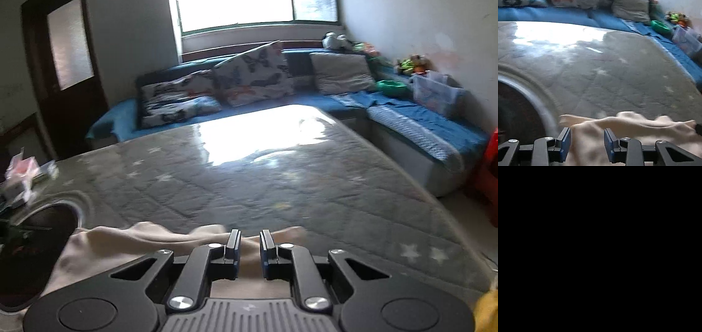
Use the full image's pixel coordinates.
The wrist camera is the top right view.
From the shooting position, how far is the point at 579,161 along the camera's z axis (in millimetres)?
176

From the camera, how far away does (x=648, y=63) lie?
471 mm

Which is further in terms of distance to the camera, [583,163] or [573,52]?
[573,52]

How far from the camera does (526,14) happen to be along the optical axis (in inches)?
46.42

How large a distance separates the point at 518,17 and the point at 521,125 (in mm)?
1198

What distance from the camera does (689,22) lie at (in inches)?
78.08

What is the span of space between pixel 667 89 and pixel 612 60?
163mm

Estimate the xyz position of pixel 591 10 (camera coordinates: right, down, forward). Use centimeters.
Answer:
(-8.6, -87.5, 182.6)

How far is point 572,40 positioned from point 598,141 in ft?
0.954

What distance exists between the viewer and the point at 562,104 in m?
0.251

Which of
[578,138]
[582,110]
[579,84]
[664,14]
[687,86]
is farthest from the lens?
[664,14]

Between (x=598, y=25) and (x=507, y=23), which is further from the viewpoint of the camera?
(x=598, y=25)

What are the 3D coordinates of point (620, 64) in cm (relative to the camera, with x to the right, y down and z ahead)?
(5.0, -4.4, 40.1)

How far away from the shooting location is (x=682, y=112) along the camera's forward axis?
35.8 centimetres

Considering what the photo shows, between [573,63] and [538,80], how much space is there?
93mm

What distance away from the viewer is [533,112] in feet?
0.731

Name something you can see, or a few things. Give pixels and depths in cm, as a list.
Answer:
- cream garment (630, 131): 22.9 cm
- grey table (586, 68): 34.2 cm

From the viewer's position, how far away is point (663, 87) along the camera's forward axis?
403 millimetres
